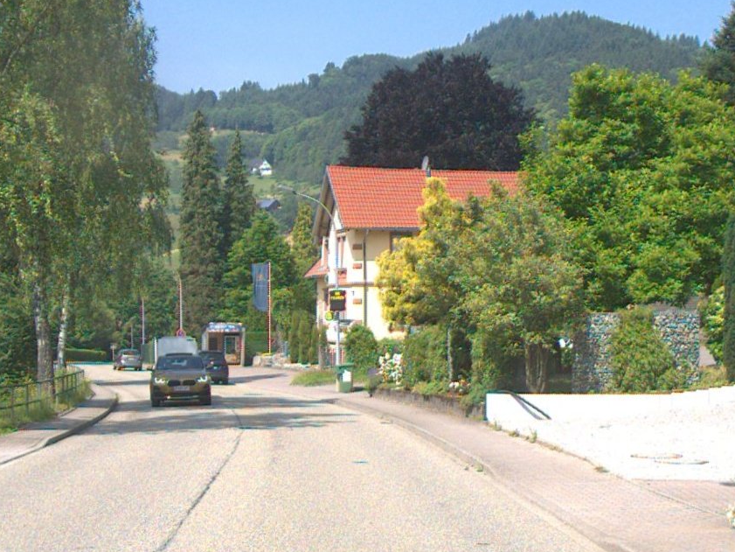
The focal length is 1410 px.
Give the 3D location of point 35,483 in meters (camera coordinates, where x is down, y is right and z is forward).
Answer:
(2.51, -4.22, 17.76)

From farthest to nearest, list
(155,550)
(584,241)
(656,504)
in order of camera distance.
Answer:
(584,241), (656,504), (155,550)

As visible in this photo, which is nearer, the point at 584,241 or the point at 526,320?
the point at 526,320

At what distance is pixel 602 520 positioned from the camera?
1327 cm

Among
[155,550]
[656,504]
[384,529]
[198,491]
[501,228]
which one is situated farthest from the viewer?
[501,228]

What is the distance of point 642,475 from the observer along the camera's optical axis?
17.7 meters

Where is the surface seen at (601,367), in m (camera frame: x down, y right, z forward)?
(1.89, 5.07, 30.51)

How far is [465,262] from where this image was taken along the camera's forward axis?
99.2ft

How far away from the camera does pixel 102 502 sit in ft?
49.4

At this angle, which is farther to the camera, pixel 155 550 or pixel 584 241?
pixel 584 241

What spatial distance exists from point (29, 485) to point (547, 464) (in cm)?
691

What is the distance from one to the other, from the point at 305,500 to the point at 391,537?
10.4ft

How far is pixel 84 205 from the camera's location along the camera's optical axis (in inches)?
1499

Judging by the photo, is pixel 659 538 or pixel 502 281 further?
pixel 502 281

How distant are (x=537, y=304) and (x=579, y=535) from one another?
57.3 feet

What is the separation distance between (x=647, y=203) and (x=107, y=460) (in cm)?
2192

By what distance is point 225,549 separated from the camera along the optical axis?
11169mm

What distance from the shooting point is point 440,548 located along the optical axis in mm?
11470

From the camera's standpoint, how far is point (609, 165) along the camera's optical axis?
40.2 metres

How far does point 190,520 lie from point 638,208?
2779 cm

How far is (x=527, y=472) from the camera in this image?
60.2 feet

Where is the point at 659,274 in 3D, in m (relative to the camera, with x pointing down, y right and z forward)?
(-0.03, 7.74, 37.62)

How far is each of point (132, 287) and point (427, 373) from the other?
3055 centimetres
